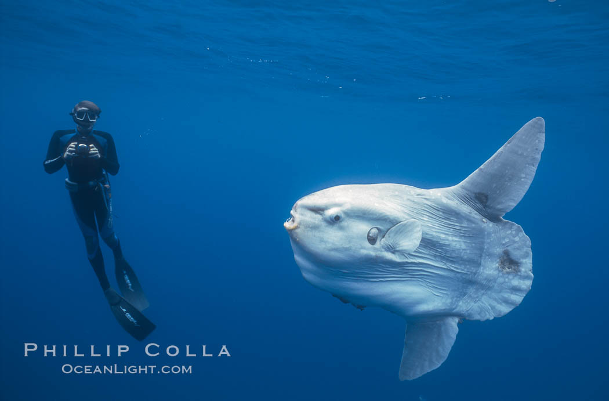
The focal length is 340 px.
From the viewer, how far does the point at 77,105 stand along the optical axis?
443cm

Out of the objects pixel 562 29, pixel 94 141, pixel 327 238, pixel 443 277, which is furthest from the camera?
pixel 562 29

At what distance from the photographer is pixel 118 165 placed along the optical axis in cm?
480

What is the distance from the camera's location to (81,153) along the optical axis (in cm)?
427

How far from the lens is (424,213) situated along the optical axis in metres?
2.58

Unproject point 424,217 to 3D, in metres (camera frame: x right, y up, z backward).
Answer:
(0.89, -0.13, -2.56)

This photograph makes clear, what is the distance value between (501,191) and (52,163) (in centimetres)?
507

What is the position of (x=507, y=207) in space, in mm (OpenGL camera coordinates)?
(1634, -56, -2758)

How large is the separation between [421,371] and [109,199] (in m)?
4.59

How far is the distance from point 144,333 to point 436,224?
441cm

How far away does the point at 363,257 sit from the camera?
2.20 m

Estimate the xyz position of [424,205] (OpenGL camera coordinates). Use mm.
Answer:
(918, -35, -2617)

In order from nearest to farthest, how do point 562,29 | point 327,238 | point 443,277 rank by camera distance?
point 327,238
point 443,277
point 562,29

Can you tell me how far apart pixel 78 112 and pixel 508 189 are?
4.79 meters

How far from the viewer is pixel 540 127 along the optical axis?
2.63 m

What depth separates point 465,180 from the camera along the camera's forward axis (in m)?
2.74

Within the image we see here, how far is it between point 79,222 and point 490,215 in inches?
207

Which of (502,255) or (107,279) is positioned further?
(107,279)

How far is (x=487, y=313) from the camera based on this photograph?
2768 millimetres

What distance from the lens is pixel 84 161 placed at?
446 centimetres

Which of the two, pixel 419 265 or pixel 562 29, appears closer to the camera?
pixel 419 265

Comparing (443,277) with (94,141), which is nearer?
(443,277)

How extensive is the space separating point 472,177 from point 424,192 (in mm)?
419
